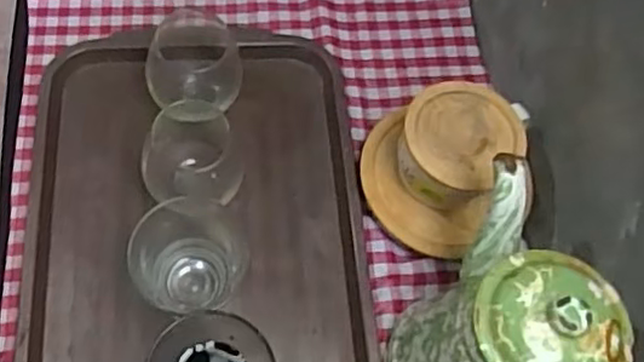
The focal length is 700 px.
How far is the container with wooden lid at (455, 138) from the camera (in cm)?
61.2
